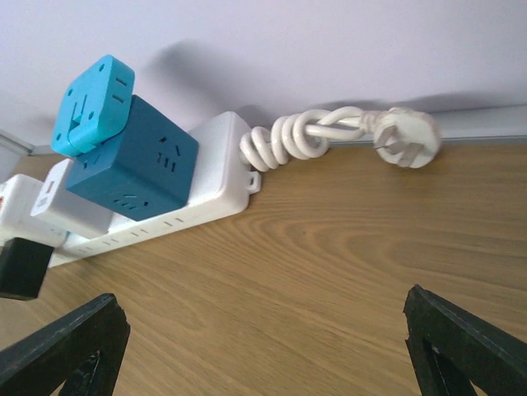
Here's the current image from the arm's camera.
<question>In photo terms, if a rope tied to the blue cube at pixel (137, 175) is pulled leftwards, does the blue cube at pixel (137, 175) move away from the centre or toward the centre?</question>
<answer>away from the centre</answer>
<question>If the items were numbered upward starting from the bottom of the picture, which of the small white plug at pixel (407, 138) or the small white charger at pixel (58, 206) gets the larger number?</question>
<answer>the small white plug</answer>
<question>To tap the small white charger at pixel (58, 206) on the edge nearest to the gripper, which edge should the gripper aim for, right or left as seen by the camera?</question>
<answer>right</answer>
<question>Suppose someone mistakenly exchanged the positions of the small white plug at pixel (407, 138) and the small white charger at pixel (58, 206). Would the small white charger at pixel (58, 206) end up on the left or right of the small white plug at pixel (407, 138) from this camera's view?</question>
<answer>right</answer>
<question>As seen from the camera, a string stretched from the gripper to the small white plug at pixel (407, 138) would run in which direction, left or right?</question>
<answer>right</answer>
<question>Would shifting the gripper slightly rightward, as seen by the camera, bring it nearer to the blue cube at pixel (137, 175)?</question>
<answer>no</answer>
